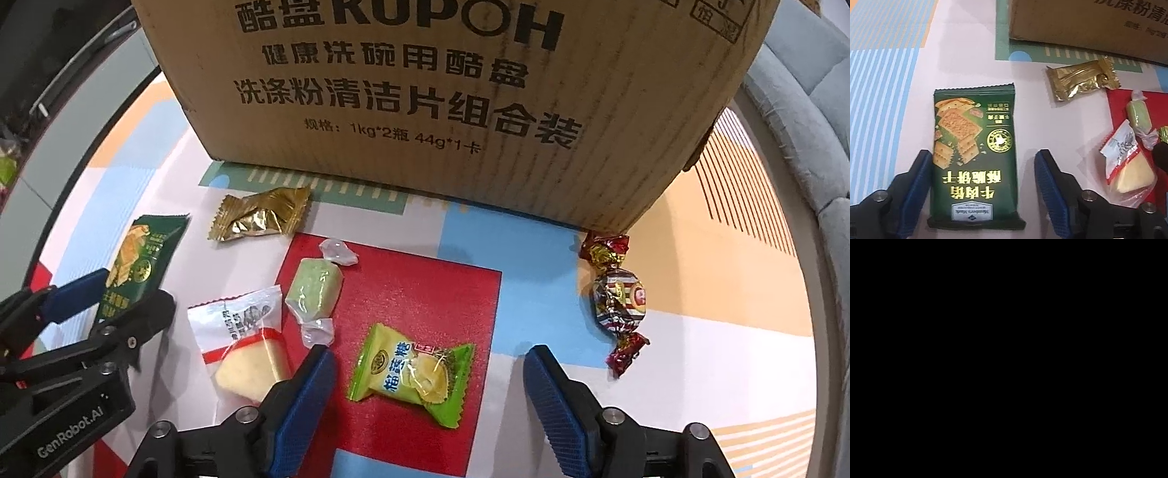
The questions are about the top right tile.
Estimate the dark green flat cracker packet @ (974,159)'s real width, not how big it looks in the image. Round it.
Roughly 4 centimeters.

